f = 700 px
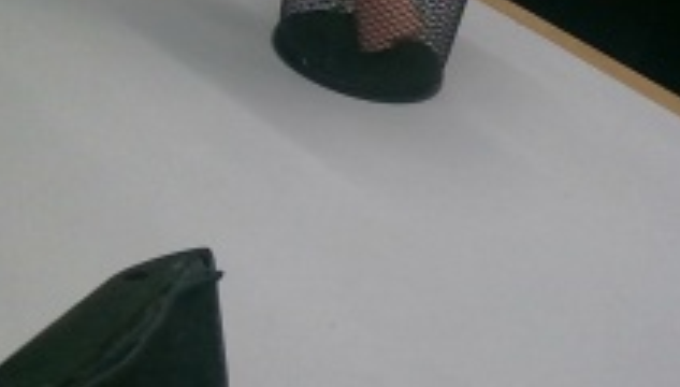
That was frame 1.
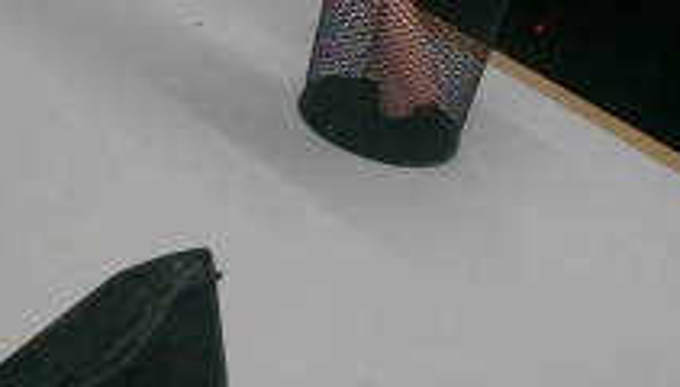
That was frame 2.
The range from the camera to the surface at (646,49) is 163.8 cm.
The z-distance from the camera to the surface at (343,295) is 24.2 cm.
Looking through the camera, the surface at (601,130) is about 44.6 cm away.
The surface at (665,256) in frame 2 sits 31.9 cm from the camera.
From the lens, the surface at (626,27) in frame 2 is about 166.4 cm away.
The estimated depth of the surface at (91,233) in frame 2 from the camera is 24.1 cm.
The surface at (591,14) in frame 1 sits 171.9 cm from the camera.
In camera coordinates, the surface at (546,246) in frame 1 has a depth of 25.7 cm.
